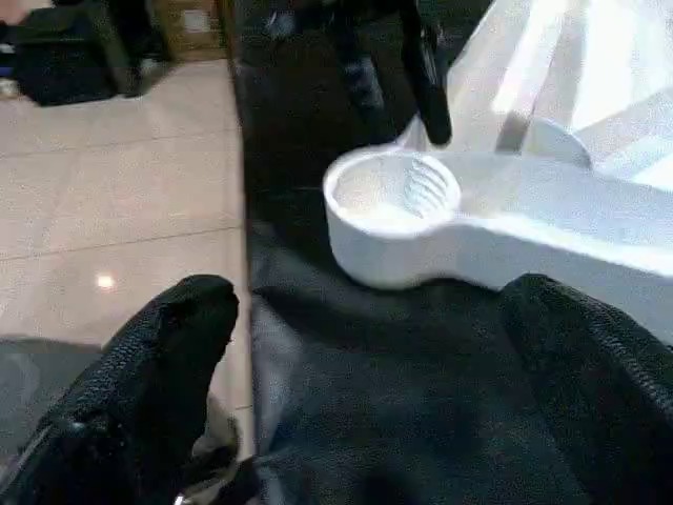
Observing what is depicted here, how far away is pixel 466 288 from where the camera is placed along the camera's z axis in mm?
220

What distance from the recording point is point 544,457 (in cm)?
16.3

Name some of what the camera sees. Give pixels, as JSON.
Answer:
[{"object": "empty socket", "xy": [391, 205]}]

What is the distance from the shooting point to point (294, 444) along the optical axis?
168 millimetres

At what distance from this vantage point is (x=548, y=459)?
0.16 meters

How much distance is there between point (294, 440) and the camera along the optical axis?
169 millimetres

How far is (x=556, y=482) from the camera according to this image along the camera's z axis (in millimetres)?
156

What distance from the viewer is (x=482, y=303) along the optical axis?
0.21 m
